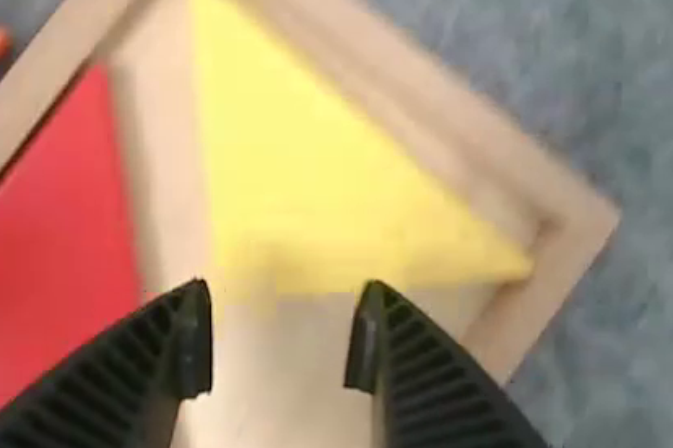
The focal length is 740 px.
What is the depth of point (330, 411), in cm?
16.8
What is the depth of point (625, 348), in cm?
17.6
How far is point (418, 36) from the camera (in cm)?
16.6
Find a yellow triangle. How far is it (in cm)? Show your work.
Location: (324, 208)
Edge pixels: (220, 280), (364, 117)
Size in pixels = sqrt((364 - 220)**2 + (280 - 117)**2) = 217 px
Actual size ~ 4.9 cm
Distance = focal length * actual size / size in pixels = 740 * 4.9 / 217 = 16.7 cm
